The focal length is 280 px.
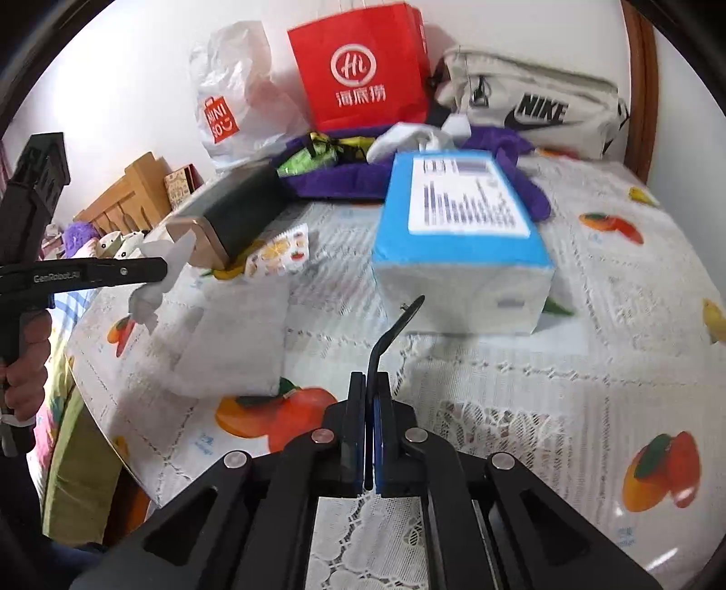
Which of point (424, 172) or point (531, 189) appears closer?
point (424, 172)

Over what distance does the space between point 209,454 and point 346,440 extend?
118 millimetres

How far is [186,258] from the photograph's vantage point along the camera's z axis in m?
0.189

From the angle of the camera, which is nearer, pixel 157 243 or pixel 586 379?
pixel 586 379

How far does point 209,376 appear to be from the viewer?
169 mm

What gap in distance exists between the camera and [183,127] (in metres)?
0.613

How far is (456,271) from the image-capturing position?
122 millimetres

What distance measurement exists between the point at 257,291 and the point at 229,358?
0.066m

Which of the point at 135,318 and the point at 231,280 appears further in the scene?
the point at 231,280

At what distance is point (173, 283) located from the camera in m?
0.182

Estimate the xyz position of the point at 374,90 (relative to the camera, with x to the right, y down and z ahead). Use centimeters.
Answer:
(0.9, -38.7, 38.6)

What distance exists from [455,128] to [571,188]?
166mm

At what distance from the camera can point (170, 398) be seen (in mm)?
159

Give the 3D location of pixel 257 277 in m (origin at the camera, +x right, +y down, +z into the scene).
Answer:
(-0.098, -0.027, 0.232)

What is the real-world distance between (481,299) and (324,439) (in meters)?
0.100

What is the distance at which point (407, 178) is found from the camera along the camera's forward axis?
17.9cm

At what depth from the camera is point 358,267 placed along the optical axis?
0.218 metres
